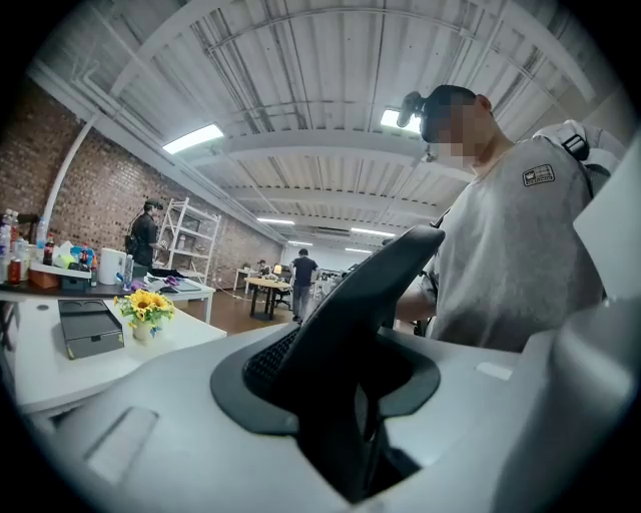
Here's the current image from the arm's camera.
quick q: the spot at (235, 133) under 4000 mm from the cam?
yes

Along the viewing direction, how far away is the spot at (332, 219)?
roughly 486.2 cm

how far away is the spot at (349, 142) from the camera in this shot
roughly 167.7 cm

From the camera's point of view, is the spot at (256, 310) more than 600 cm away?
no

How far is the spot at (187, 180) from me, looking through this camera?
roughly 244.6 cm

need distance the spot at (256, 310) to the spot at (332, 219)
roughly 344.3 cm

